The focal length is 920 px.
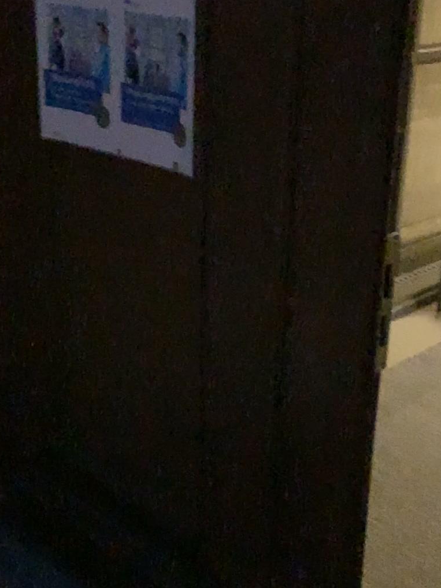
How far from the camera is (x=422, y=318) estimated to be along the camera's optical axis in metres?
4.10

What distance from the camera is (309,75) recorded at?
1.31 m

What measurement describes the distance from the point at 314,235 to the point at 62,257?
0.68 m

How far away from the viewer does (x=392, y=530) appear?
8.57 ft

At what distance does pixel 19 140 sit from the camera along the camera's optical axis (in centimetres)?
187

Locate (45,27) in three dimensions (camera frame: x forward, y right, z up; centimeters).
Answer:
(173, -33, 50)

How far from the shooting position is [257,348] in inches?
59.6

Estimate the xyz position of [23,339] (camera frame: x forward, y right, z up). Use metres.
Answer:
(2.04, -0.44, -0.10)

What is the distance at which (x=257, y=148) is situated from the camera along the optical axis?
55.3 inches

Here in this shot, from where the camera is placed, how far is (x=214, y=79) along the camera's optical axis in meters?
1.44

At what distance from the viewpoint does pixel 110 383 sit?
1.86 metres

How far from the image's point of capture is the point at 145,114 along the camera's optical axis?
159 centimetres

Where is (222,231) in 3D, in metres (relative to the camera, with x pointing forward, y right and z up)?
(1.51, 0.00, 0.10)
